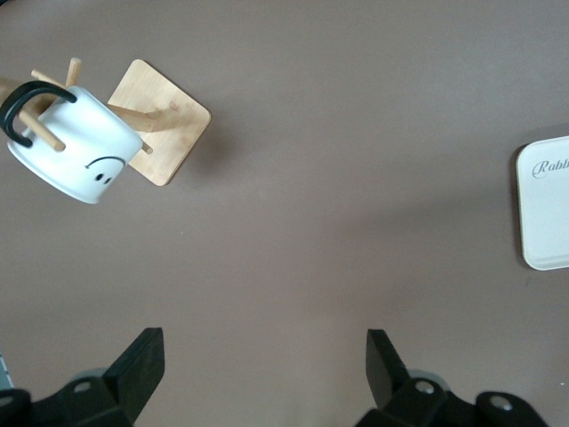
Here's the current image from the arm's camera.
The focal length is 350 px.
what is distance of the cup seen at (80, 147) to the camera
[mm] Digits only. 321
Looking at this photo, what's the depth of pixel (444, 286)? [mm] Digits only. 613
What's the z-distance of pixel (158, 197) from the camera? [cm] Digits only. 63
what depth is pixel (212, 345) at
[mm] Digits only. 669
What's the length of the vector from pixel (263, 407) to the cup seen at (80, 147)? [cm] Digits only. 59
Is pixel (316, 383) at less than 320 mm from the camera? No.
